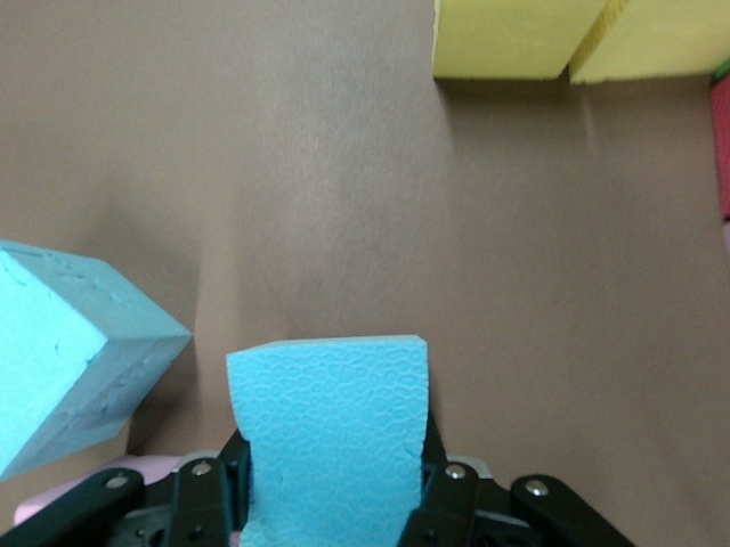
(1) Report the depth value at the point at column 493, row 104.
A: 20.7 cm
B: 41.3 cm
Solution: A
(2) How far back is the point at column 114, row 435 relative to the sky-blue block at column 331, row 423, as seen by the camera?
A: 7.2 cm
B: 10.3 cm
C: 5.0 cm
Solution: A
(3) Can you measure the point at column 54, row 211 to the sky-blue block at column 331, row 423?
A: 27.7 cm
B: 18.7 cm
C: 12.6 cm
D: 8.5 cm
Solution: B
(4) Give the depth of the point at column 54, row 211 relative to the camera.
A: 8.0 cm
B: 13.2 cm
C: 21.8 cm
D: 35.9 cm
Solution: C
(5) Figure out the depth difference between the point at column 210, row 121 and the closer point at column 81, row 361
A: 7.3 cm
B: 14.7 cm
Solution: A
(6) Given 10 cm, is the point at column 307, row 302 nearer the camera than that?
A: Yes
B: No
Solution: B
(7) What's the depth to the point at column 670, row 262?
A: 19.3 cm
B: 9.1 cm
C: 4.3 cm
Solution: A
